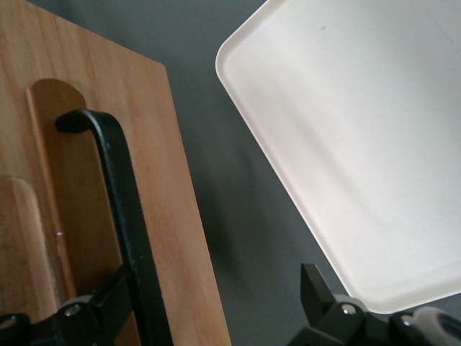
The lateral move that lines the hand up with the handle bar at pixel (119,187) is 3.8cm left.
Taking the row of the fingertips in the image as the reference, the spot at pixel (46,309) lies below it.
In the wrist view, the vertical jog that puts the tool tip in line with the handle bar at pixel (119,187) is 5.2cm up.
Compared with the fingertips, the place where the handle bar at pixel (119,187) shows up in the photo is higher.
